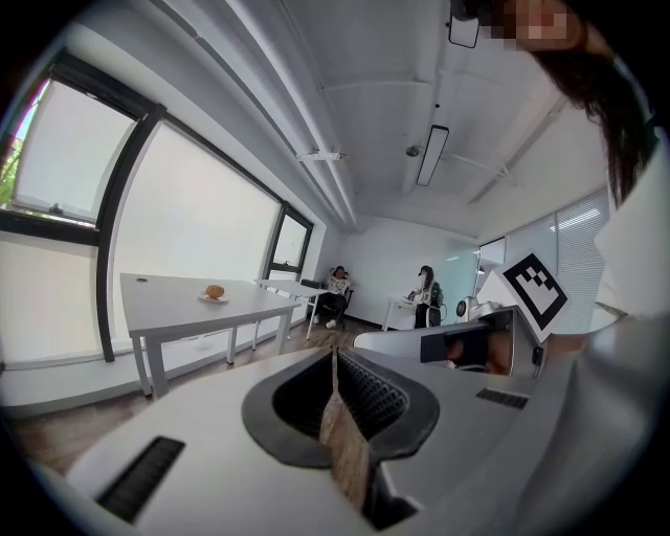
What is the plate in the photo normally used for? It is used for holding or serving food.
So is the person seen at (337, 283) further from the camera than 5 ft, would you say? yes
Between point (227, 366) and point (364, 262), how much farther out is the latter? No need to be exact. 7 ft
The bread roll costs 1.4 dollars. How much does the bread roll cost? 1.4 dollars
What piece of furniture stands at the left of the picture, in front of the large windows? A white table
what is distance of the strip light seen at (430, 155) to the camera
No need to be exact. 4 ft
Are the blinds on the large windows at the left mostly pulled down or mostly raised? Mostly pulled down
